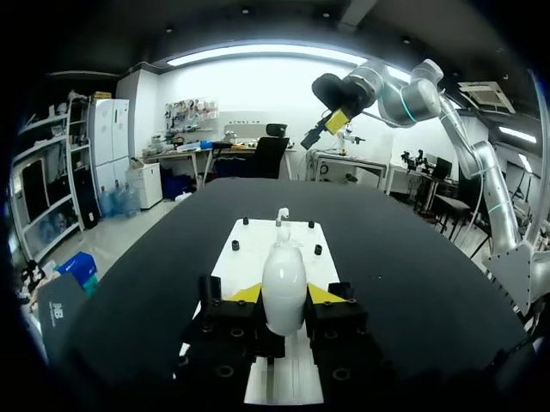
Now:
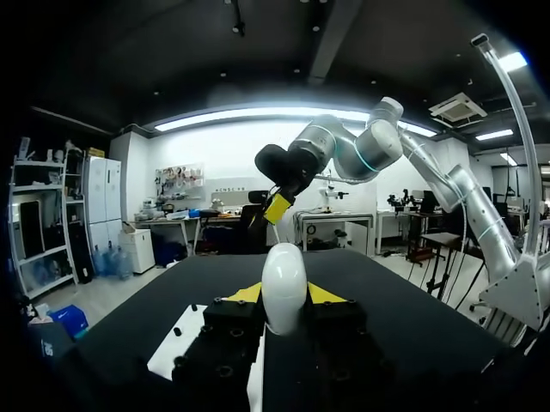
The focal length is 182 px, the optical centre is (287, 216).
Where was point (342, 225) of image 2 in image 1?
[354, 170]
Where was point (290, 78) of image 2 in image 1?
[318, 20]
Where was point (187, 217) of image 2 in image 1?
[199, 149]
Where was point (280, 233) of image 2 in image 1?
[292, 169]
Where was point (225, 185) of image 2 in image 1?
[239, 118]
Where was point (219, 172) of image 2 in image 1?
[234, 105]
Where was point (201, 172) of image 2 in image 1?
[215, 105]
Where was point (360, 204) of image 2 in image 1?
[375, 153]
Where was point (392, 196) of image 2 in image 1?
[406, 153]
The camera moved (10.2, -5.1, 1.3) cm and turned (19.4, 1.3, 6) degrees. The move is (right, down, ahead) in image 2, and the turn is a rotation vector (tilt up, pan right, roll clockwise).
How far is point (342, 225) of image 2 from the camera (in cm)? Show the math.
Same point in image 1: (354, 170)
Lens distortion: small
Corrected for the turn = (354, 170) rotated by (-19.4, -1.3, -6) degrees = (345, 226)
Parallax in x = 345 - 342 = 3 px, too small to triangulate
Estimated depth: about 324.7 cm
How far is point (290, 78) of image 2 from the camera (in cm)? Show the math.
Same point in image 1: (318, 20)
Lens distortion: too large to triangulate
Estimated depth: about 245.1 cm
